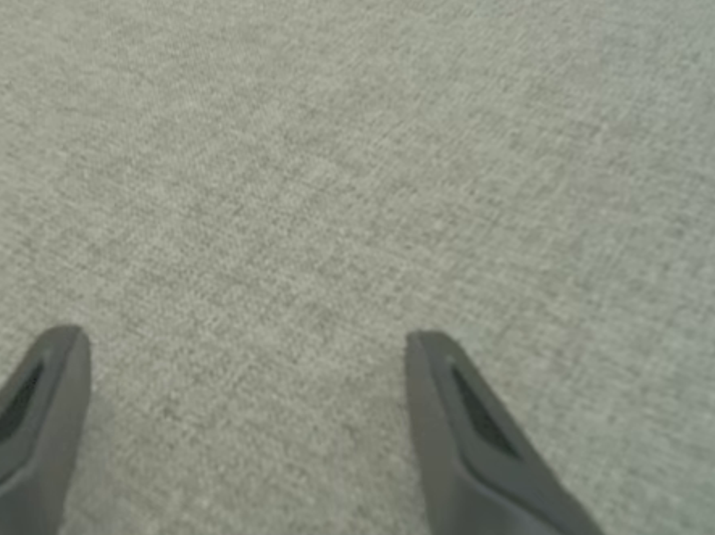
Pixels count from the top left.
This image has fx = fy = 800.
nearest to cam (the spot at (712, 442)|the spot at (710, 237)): the spot at (712, 442)
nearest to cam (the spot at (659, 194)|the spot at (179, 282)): the spot at (179, 282)
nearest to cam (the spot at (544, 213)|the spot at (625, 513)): the spot at (625, 513)
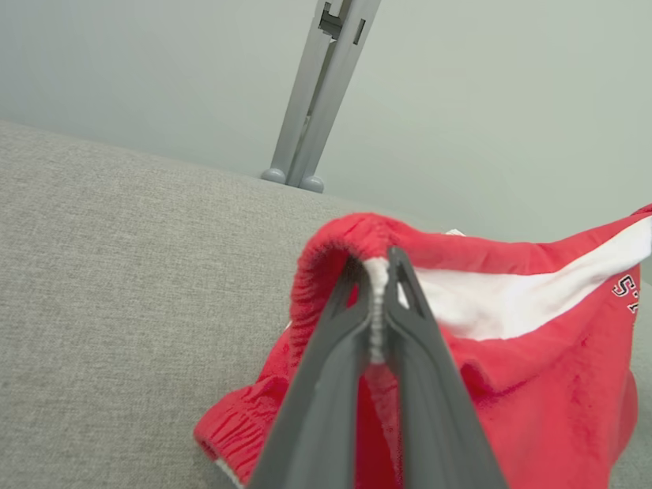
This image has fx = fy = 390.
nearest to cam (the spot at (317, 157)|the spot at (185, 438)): the spot at (185, 438)
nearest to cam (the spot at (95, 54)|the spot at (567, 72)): the spot at (95, 54)
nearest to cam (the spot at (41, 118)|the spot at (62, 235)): the spot at (62, 235)
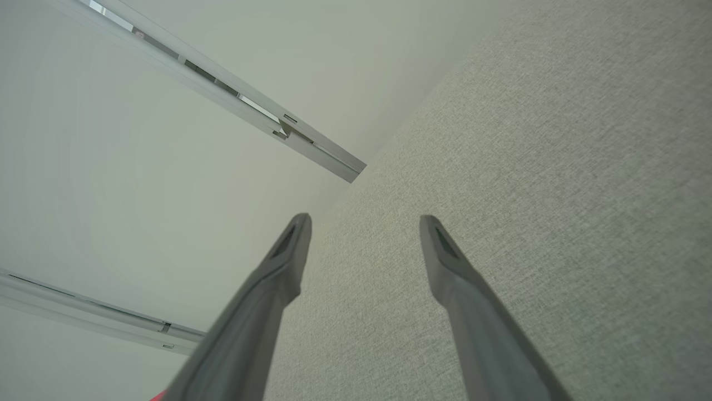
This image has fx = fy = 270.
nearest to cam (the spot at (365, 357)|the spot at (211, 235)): the spot at (365, 357)
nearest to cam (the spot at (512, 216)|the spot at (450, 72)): the spot at (512, 216)
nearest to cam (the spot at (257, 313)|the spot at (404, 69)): the spot at (257, 313)
